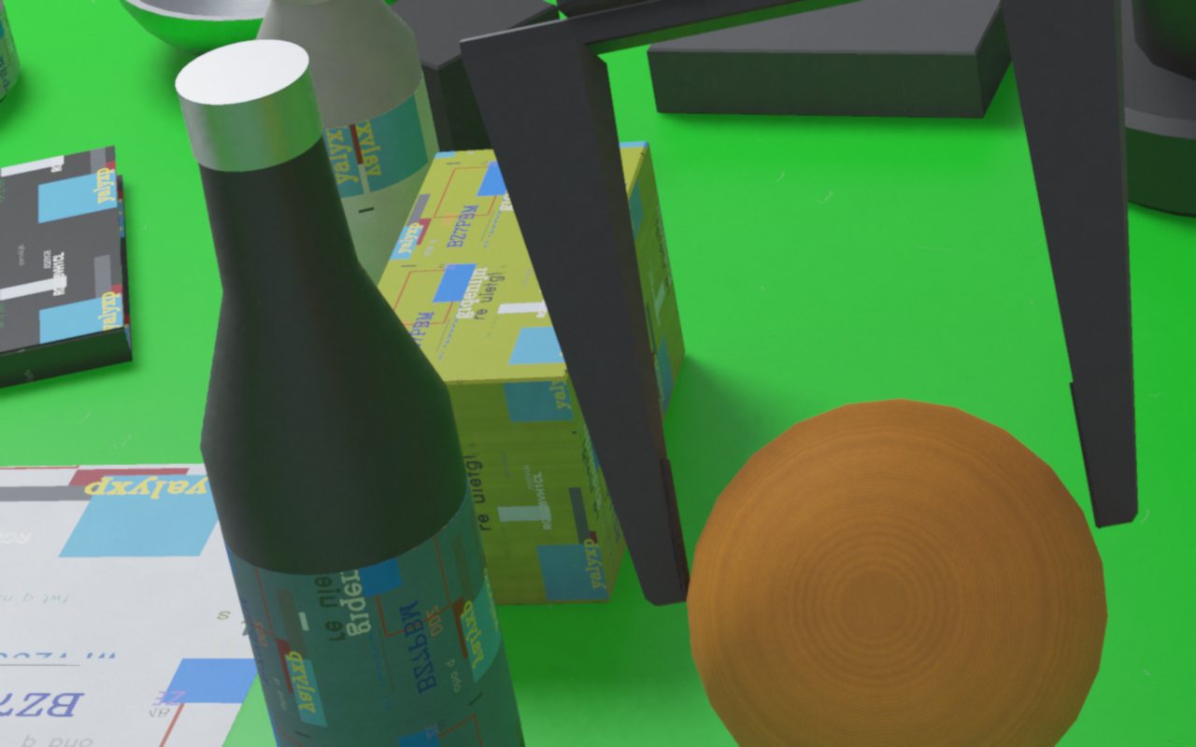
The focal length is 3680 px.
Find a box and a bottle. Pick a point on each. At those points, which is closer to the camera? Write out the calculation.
Box: at (842, 63), depth: about 123.5 cm
Bottle: at (332, 444), depth: about 83.8 cm
Compare the depths: 83.8 < 123.5
Closer: bottle
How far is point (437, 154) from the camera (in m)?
1.108
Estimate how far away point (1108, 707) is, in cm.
95.0
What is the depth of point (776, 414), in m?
1.095
